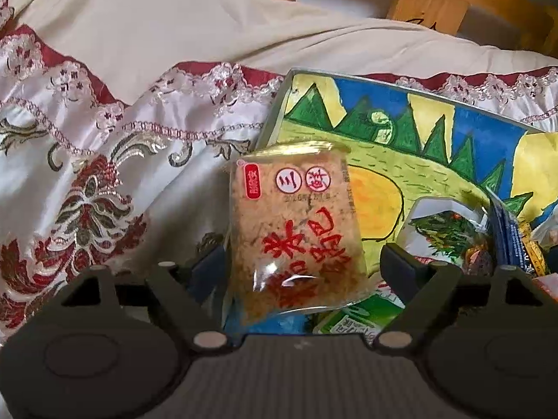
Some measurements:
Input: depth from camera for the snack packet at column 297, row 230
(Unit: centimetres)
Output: About 18.3 centimetres.
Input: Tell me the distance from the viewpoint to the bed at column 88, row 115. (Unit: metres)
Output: I'd estimate 0.242 metres.
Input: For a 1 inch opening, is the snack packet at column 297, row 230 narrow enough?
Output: no
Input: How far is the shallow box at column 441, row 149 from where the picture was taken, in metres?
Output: The camera is 0.291 metres from the shallow box at column 441, row 149.
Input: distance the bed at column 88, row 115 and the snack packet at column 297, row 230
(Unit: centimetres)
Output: Close to 22.4 centimetres.
